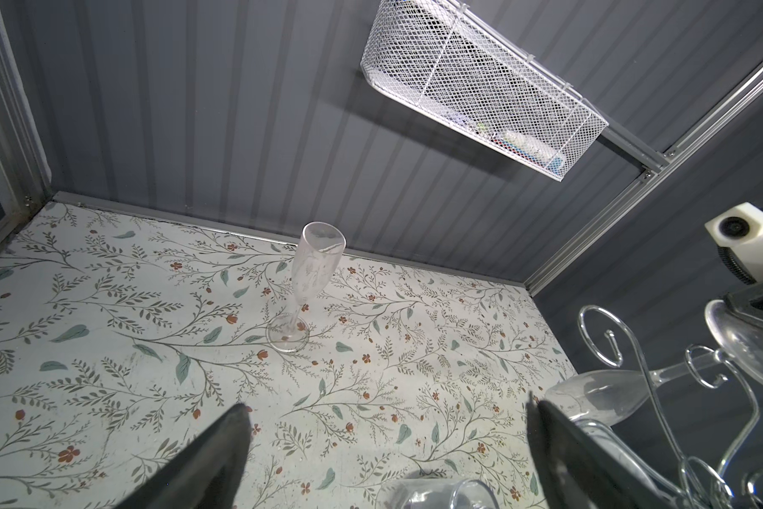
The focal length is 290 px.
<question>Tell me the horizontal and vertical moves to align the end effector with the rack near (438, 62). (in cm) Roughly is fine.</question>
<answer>right 7; up 13</answer>
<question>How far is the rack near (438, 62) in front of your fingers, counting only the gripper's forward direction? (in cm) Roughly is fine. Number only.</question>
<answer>35</answer>
